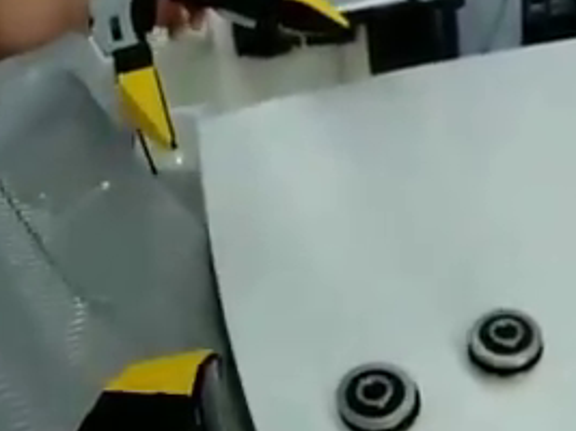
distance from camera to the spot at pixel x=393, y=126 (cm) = 51.6
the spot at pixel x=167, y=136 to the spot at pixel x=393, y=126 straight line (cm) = 33.8
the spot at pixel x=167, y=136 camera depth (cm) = 24.5
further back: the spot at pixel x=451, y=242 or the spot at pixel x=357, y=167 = spot at pixel x=357, y=167
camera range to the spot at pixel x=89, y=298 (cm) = 35.1
